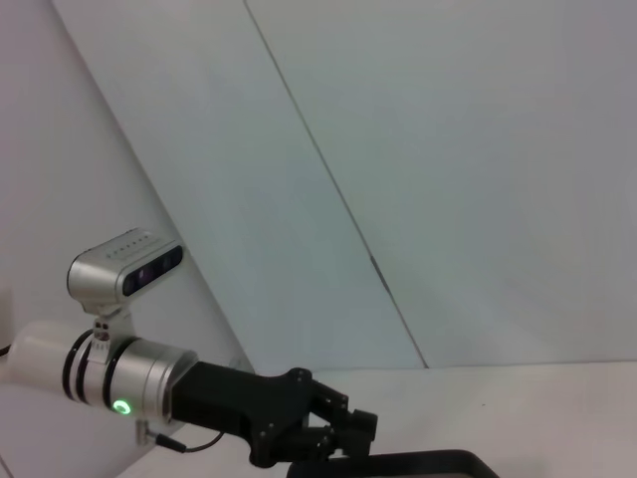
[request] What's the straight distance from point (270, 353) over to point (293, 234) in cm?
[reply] 25.0
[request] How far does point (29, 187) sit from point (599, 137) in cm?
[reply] 79.7
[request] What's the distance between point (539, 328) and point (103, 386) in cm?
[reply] 41.7
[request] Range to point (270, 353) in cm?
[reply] 95.4
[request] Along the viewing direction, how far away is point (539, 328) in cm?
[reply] 61.6
